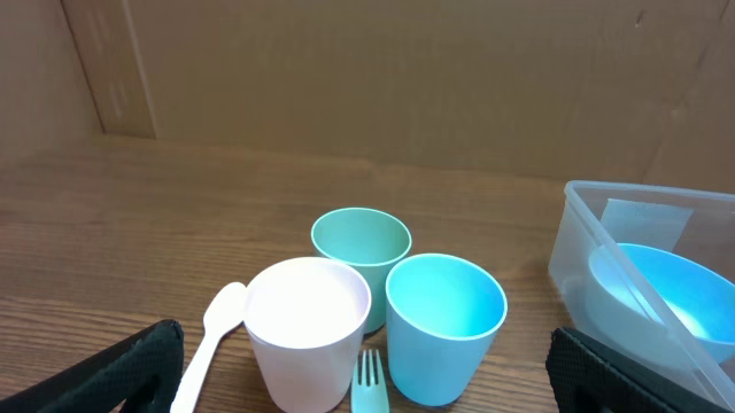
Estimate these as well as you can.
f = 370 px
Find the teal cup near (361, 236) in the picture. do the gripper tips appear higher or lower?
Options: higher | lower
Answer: lower
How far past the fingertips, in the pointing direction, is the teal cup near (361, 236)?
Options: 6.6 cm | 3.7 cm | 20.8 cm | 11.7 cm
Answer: 20.8 cm
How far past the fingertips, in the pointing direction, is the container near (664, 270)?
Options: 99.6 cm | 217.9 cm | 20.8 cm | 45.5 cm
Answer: 20.8 cm
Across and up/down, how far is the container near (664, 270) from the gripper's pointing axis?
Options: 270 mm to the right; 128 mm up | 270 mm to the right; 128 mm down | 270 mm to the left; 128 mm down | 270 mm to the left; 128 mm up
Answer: 270 mm to the right; 128 mm down
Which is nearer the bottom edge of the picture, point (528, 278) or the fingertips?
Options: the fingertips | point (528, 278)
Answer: the fingertips
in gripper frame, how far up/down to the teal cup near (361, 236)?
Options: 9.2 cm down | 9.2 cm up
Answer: 9.2 cm down
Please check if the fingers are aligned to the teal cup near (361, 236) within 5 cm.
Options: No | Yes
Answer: No
